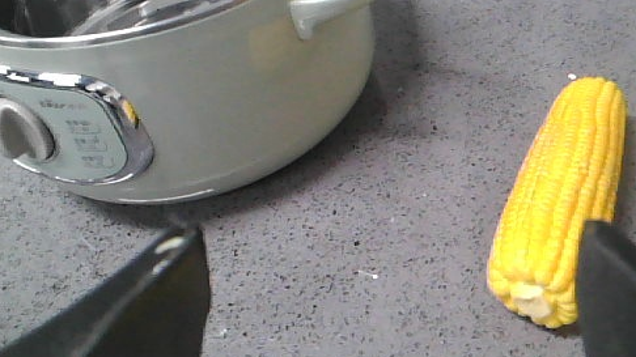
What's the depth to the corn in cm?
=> 31.4 cm
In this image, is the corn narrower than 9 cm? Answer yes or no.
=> yes
